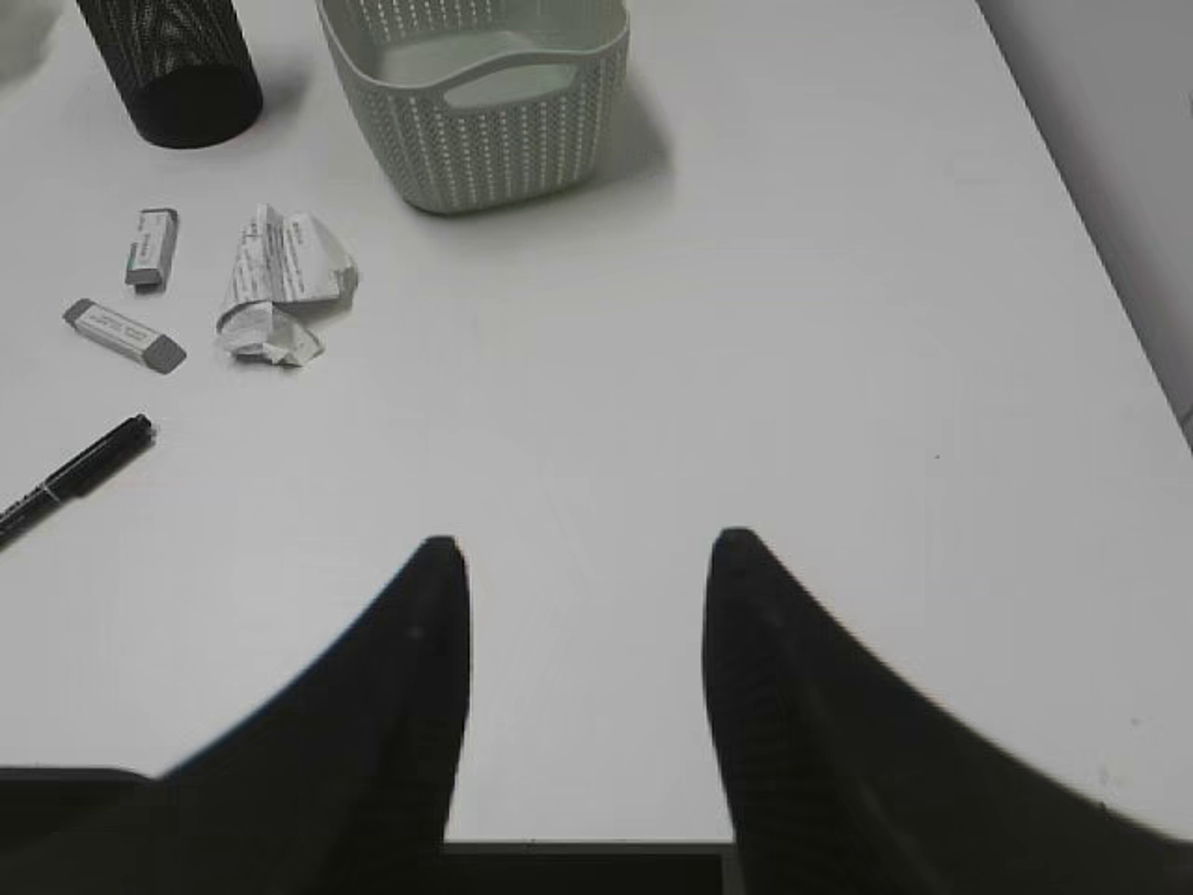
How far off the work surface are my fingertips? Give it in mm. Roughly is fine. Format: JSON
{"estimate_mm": 225}
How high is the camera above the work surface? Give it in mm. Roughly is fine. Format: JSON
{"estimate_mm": 337}
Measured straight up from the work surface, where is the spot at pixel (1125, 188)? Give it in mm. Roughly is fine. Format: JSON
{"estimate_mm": 19}
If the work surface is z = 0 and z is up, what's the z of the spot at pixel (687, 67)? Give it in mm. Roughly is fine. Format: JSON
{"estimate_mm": 0}
